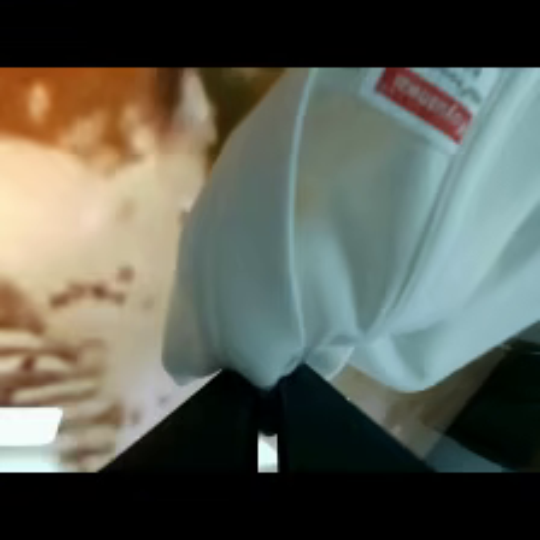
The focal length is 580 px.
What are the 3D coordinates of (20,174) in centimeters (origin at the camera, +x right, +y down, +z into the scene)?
(-5.8, -2.6, 14.5)

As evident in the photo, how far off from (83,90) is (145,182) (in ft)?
0.102

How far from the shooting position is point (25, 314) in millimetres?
161

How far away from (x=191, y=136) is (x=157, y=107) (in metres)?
0.014

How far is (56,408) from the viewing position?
0.588 ft

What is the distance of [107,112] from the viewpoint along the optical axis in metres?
0.153

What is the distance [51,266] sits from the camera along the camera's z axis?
16.0 centimetres

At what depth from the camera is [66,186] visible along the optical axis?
0.501 ft

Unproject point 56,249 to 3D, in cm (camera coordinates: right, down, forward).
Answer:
(-5.4, -0.8, 15.9)

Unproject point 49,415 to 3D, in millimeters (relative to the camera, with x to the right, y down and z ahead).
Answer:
(-62, 42, 179)

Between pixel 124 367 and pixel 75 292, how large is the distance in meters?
0.034

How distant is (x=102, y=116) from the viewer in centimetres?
15.3

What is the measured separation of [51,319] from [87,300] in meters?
0.012

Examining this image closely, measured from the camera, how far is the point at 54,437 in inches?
7.20

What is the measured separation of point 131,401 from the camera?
0.196 meters

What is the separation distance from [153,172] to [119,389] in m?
0.073

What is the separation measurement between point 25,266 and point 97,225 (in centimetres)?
2.3

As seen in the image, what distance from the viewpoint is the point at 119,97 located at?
154 millimetres
